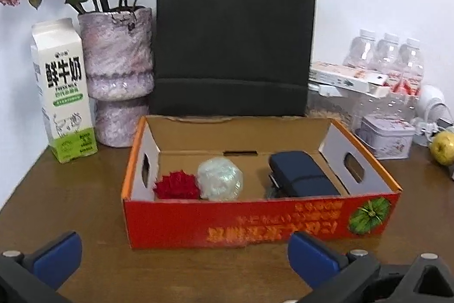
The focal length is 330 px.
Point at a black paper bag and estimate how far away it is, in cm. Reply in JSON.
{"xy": [233, 38], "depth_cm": 48.6}
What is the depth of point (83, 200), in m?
0.44
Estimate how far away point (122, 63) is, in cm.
49.6
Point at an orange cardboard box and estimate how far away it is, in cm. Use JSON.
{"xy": [257, 223], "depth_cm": 34.0}
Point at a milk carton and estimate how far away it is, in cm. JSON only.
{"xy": [63, 90], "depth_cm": 48.5}
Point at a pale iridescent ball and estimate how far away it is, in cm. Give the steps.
Location: (220, 177)
Edges: (196, 179), (243, 177)
Size in the image = sqrt((243 - 196)**2 + (179 - 177)**2) = 47 px
Actual size ~ 5.9 cm
Depth = focal length * actual size / size in the image = 330 * 5.9 / 47 = 41.4 cm
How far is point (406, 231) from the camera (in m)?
0.37
